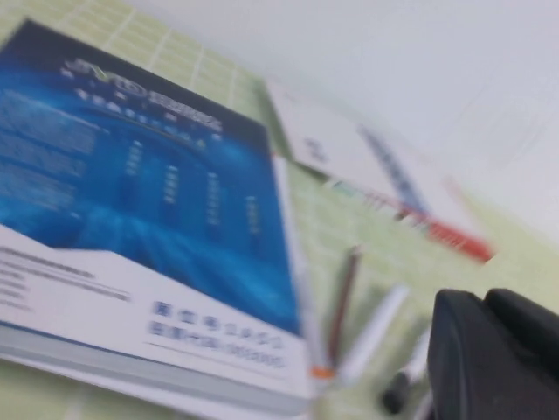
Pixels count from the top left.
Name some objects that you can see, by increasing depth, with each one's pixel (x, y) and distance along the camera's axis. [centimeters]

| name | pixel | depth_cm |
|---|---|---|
| blue and white book | [144, 250] | 26.9 |
| white marker pen | [395, 397] | 34.2 |
| brown pencil | [355, 253] | 48.1 |
| white booklet | [393, 177] | 64.9 |

